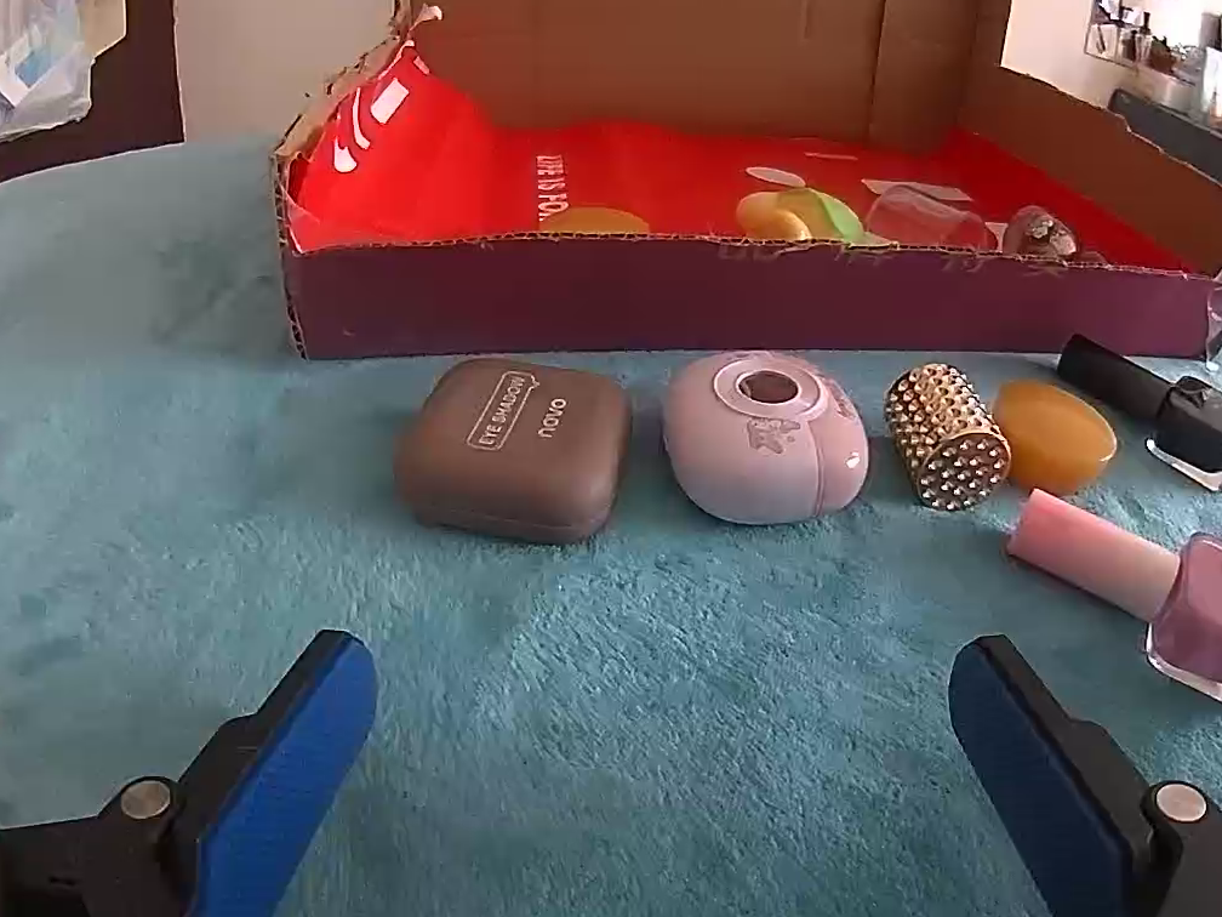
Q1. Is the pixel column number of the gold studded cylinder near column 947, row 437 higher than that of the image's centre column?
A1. Yes.

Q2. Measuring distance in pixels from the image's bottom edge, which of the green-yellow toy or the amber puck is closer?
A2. The amber puck.

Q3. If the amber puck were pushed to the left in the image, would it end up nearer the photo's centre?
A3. Yes.

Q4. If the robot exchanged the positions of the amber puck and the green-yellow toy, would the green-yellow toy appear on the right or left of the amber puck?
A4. Right.

